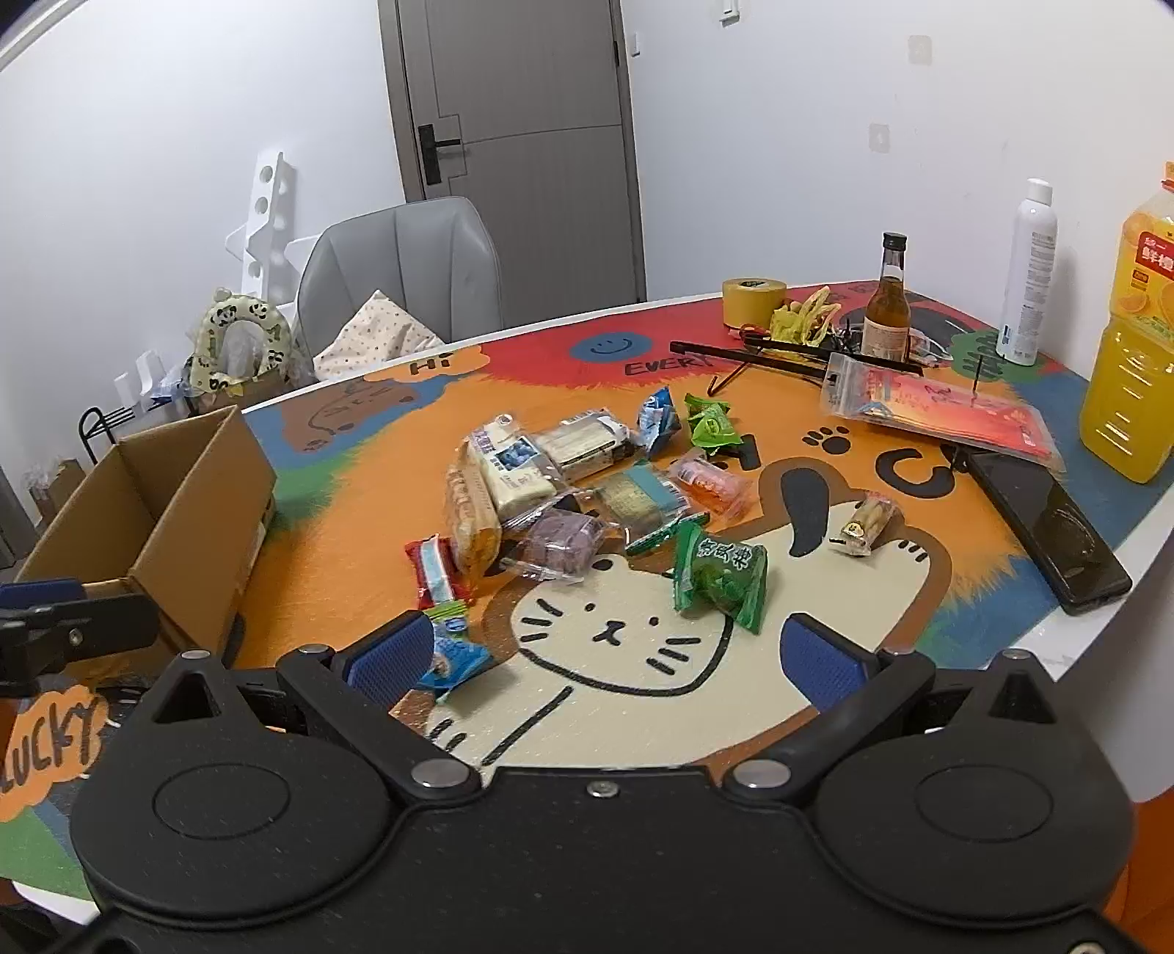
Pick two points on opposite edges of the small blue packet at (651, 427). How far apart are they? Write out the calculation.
Physical size ≈ 4.2 cm
Opposite edges: (638, 444), (672, 402)
Size in the image = √((672 - 638)² + (444 - 402)²) = 54 px
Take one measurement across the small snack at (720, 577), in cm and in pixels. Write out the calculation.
Physical size ≈ 5.2 cm
Opposite edges: (675, 564), (764, 590)
Size in the image = √((764 - 675)² + (590 - 564)²) = 93 px
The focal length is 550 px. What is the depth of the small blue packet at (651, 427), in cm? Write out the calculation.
Distance from the camera = focal length · physical size / size in the image = 550 · 4.2 / 54 = 42.8 cm
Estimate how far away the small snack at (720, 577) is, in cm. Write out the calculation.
Distance from the camera = focal length · physical size / size in the image = 550 · 5.2 / 93 = 30.8 cm
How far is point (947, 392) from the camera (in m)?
0.441
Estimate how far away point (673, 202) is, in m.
1.686
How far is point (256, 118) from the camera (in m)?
1.353
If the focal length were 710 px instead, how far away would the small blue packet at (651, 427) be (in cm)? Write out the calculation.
Distance from the camera = focal length · physical size / size in the image = 710 · 4.2 / 54 = 55.2 cm
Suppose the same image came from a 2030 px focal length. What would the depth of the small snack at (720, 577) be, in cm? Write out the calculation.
Distance from the camera = focal length · physical size / size in the image = 2030 · 5.2 / 93 = 113.5 cm
